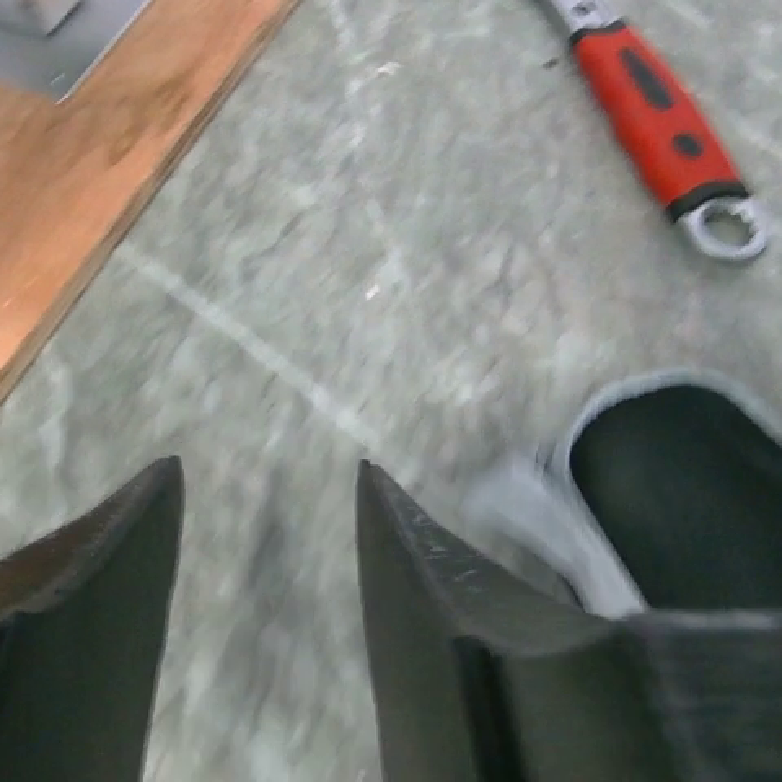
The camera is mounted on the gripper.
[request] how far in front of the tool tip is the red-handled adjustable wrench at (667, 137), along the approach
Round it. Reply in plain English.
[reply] 0.19 m more.
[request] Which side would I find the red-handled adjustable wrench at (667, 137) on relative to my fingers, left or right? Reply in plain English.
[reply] The red-handled adjustable wrench at (667, 137)? right.
